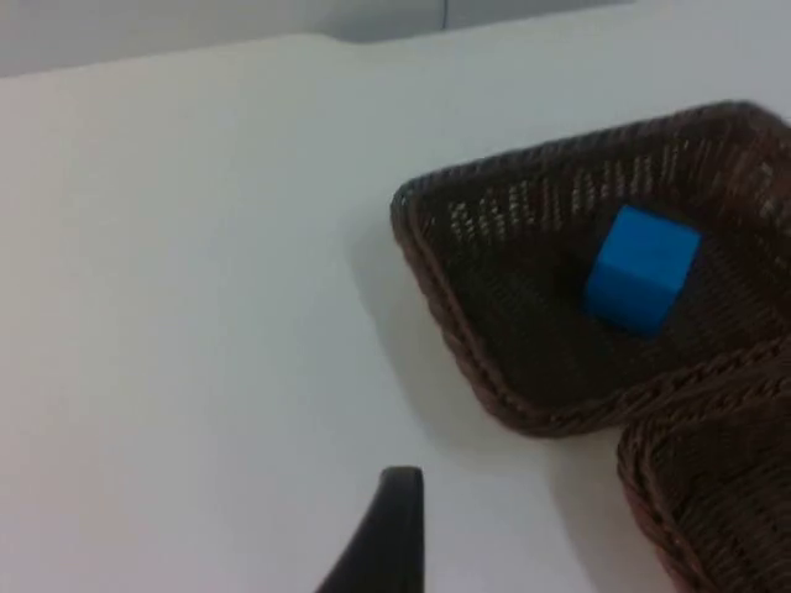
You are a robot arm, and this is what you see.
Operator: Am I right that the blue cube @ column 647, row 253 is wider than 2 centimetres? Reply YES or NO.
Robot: YES.
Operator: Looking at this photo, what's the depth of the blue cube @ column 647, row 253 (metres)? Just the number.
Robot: 0.442
